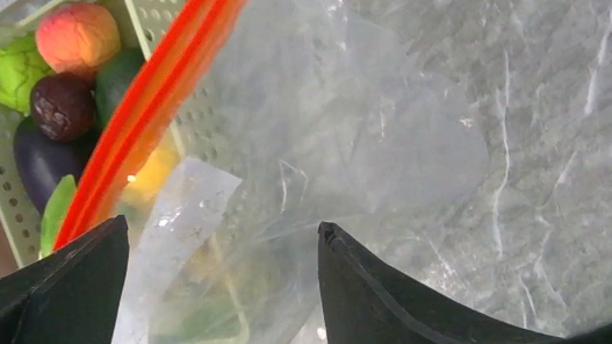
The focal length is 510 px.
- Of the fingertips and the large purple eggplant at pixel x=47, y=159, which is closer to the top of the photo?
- The large purple eggplant at pixel x=47, y=159.
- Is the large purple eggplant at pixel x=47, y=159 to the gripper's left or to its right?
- Left.
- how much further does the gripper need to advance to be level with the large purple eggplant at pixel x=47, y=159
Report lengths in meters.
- ~0.184 m.
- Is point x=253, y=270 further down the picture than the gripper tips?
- Yes.
